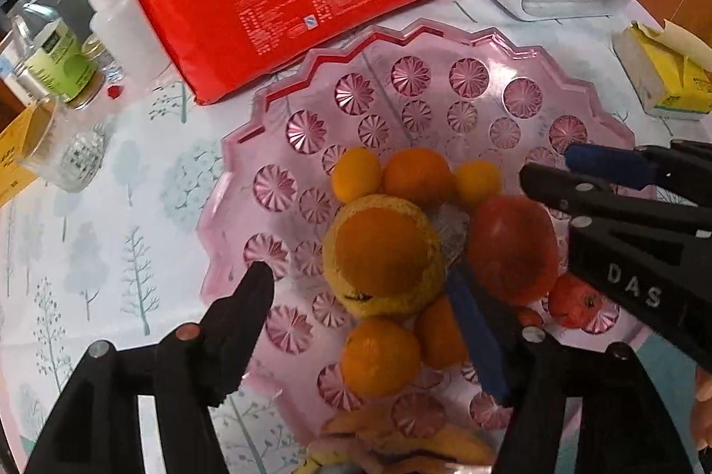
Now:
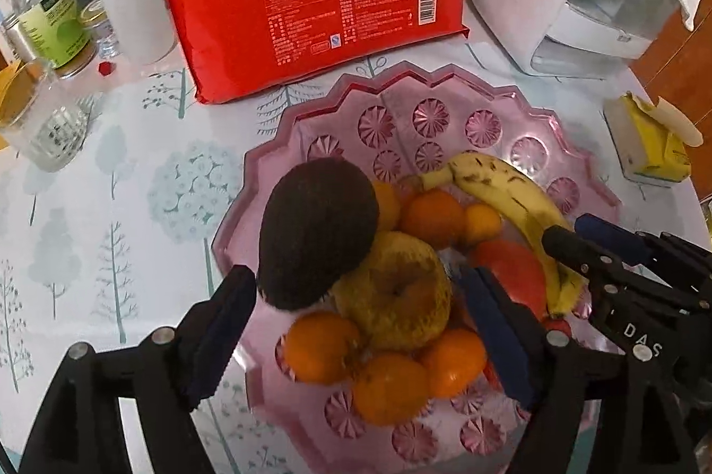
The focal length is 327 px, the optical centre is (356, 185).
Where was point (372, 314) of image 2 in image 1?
[352, 277]
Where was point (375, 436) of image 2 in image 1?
[374, 408]
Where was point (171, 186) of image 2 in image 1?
[180, 185]
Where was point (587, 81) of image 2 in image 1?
[591, 20]
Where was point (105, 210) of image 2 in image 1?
[125, 217]
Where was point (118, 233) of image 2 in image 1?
[137, 235]
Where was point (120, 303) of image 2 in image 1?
[143, 298]
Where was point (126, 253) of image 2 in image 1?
[145, 252]
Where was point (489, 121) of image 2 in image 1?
[474, 68]
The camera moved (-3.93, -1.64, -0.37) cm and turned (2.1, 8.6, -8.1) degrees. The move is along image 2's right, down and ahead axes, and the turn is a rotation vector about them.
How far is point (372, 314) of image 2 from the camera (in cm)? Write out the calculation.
In image 1: (352, 277)
Lens distortion: small
Without the rotation = (352, 277) rotated by (-2.1, -8.6, 8.1) degrees = (288, 287)
Shift in x = 288 - 372 = -84 px
Pixels from centre = 288 - 356 = -68 px
Depth = (focal length * move right - pixels from centre * move ahead) / shift = (327 * (-3.93) - (-68) * (-0.37)) / (-84) = (-1285.11 - 25.16) / (-84) = -1310.27 / (-84) = 15.6 cm
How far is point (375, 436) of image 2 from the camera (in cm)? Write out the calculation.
In image 1: (374, 408)
Lens distortion: too large to triangulate
Depth ~ 13.6 cm
